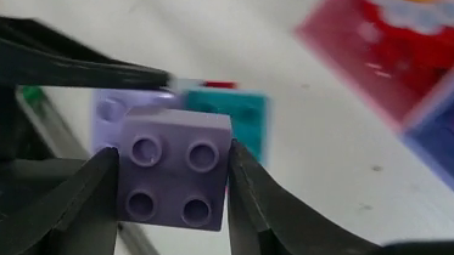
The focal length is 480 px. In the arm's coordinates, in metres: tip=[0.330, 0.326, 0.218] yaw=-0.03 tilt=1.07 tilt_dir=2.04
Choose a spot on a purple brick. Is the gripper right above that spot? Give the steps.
Purple brick: pixel (173, 152)
Where the gripper would land: (174, 154)
Offset right in the image ≈ 0.009 m
Offset up in the image ≈ 0.002 m
Image right, in the arm's axes = (cos(yaw), sin(yaw)) = (cos(-0.03), sin(-0.03)) = (1.000, -0.030)
Image up, in the arm's axes = (-sin(yaw), cos(yaw)) = (0.030, 1.000)
Move = offset right × image right + offset up × image up = 0.009 × (1.000, -0.030) + 0.002 × (0.030, 1.000) = (0.009, 0.002) m
Target = tip + move = (0.330, 0.326) + (0.009, 0.002) = (0.339, 0.328) m
Length of the move = √(0.009² + 0.002²) = 0.009 m
Lined up (within 0.02 m)? 0.009 < 0.02, so yes
